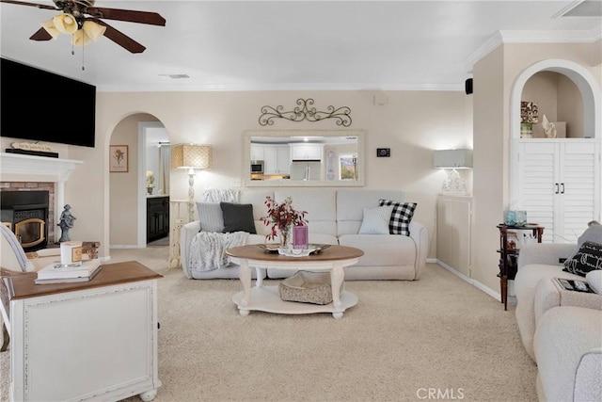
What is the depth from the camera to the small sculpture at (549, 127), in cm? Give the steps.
Opposite edges: (544, 114), (551, 138)
Physical span parallel to the image plane ≈ 24.2 cm
Span in pixels = √((551 − 544)² + (138 − 114)²) = 25 px
Focal length ≈ 370 px
Depth = focal length × physical span / span in pixels = 370 × 24.2 / 25 = 358.2 cm
